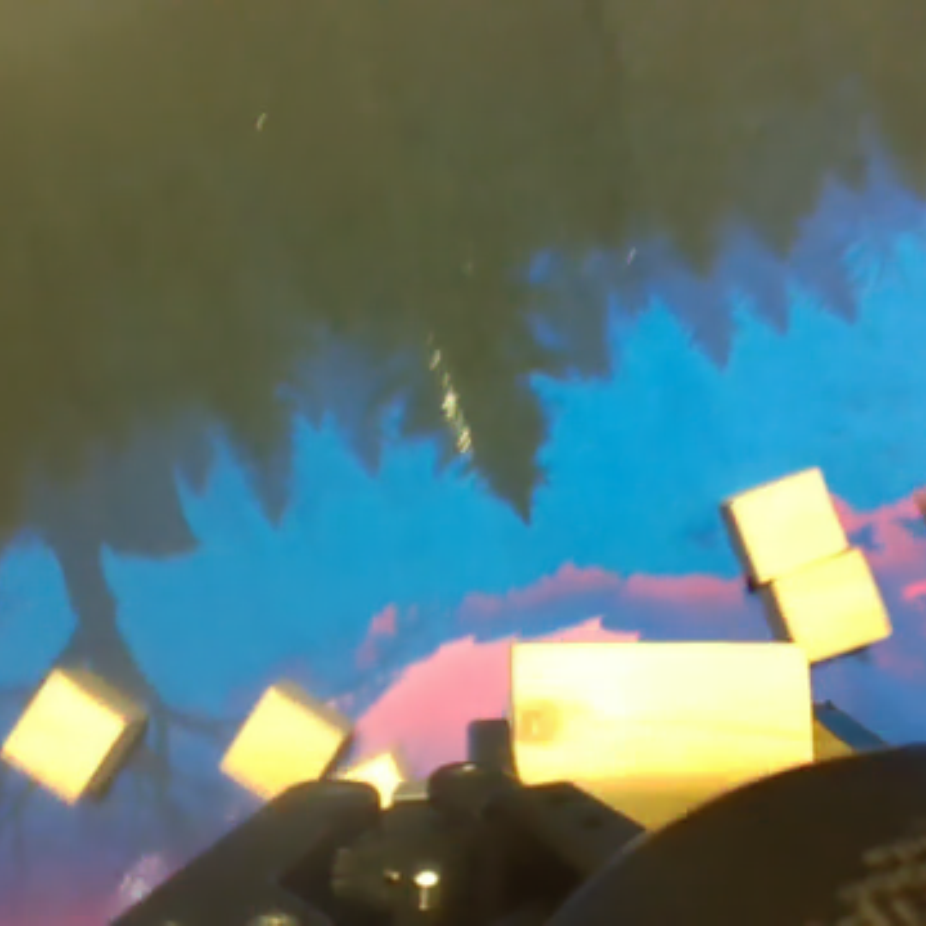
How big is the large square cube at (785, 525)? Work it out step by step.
Real size ≈ 3.4 cm
Edge pixels: (736, 544), (832, 507)
Size in the image = √((832 - 736)² + (544 - 507)²) = 103 px
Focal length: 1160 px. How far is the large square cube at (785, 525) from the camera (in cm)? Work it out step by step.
Distance = focal length × real size / size in the image = 1160 × 3.4 / 103 = 38.3 cm
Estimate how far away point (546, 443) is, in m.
0.421
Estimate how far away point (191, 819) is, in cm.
41.0
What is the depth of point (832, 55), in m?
0.429
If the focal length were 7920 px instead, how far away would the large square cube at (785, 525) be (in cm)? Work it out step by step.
Distance = focal length × real size / size in the image = 7920 × 3.4 / 103 = 261.4 cm
